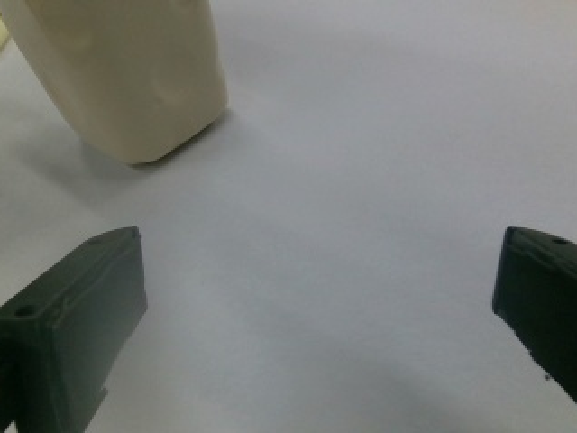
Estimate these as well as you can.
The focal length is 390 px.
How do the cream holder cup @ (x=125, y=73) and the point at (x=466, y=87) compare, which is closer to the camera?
the cream holder cup @ (x=125, y=73)
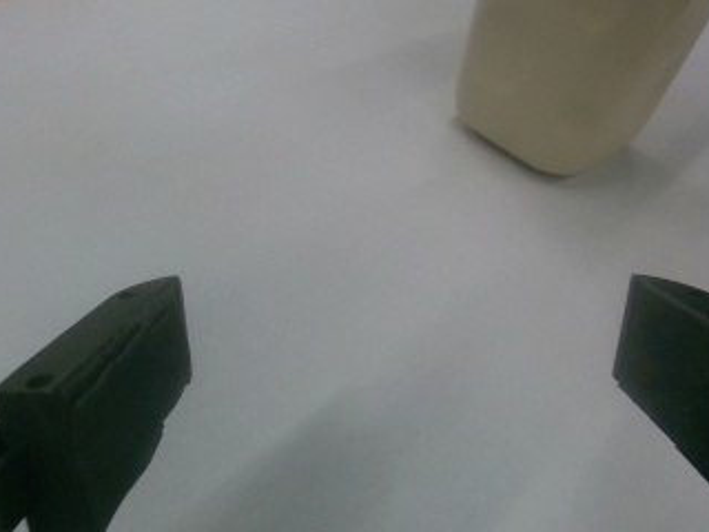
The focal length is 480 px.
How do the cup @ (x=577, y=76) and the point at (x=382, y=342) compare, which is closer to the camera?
the point at (x=382, y=342)
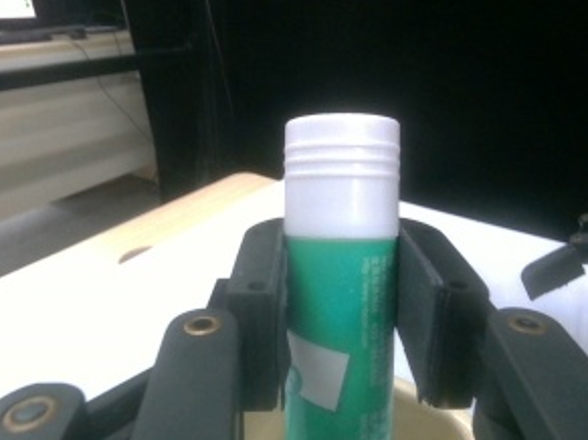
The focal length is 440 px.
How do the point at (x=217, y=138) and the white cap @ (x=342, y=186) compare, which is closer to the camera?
the white cap @ (x=342, y=186)
